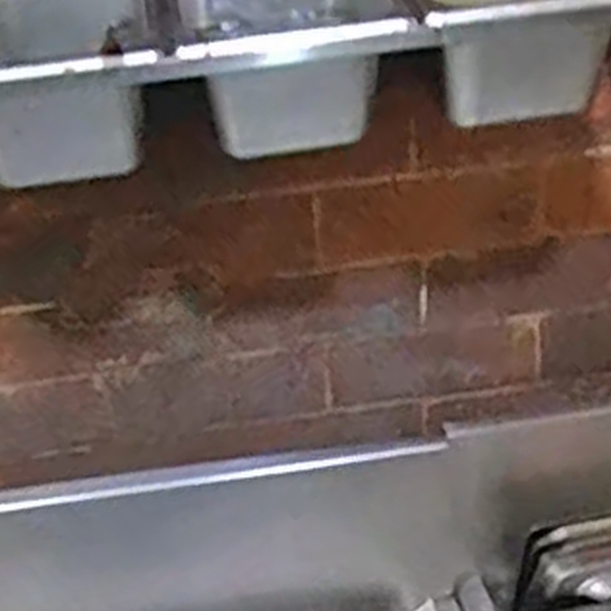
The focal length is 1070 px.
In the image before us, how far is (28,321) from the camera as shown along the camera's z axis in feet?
3.204

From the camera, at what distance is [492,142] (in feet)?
3.110

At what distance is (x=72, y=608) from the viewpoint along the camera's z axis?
3.478 feet

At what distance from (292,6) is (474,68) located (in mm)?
181

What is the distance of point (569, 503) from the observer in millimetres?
1102

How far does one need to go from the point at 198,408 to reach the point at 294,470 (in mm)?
115

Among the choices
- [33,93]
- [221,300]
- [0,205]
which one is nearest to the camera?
[33,93]

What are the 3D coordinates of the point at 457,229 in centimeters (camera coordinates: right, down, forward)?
(14.0, -7.0, 99.2)

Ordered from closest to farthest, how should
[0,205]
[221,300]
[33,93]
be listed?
[33,93], [0,205], [221,300]

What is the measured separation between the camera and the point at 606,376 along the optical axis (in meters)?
1.108

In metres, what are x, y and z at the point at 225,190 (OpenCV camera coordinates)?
(-0.071, -0.101, 0.945)

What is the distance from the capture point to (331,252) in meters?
0.992

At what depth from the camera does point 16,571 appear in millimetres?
1020

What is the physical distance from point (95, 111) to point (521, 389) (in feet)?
1.875

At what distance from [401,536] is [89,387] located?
34.2cm

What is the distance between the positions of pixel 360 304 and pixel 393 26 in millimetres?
373

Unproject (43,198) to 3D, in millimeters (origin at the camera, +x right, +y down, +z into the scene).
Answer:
(-223, -91, 908)

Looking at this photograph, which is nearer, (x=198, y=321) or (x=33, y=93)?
(x=33, y=93)

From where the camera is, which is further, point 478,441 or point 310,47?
point 478,441

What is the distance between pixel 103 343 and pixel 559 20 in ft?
1.684

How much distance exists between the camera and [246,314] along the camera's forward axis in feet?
3.301

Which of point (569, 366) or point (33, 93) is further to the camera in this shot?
point (569, 366)

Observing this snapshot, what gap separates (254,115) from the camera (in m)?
0.712
